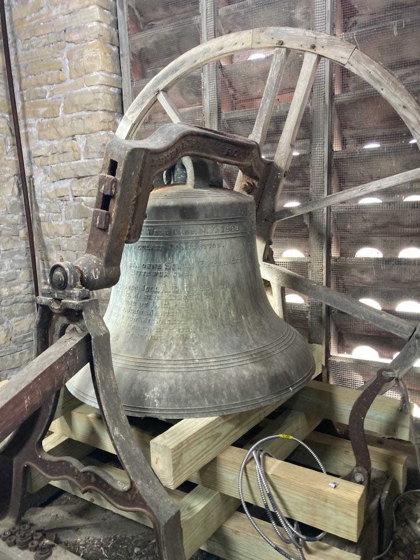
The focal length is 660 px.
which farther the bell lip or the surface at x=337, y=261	The surface at x=337, y=261
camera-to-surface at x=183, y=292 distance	8 feet
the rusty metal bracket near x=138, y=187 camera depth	7 feet
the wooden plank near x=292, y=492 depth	7 feet
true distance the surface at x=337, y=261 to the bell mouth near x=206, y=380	5 feet
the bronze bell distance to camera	8 feet
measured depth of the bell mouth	8 feet
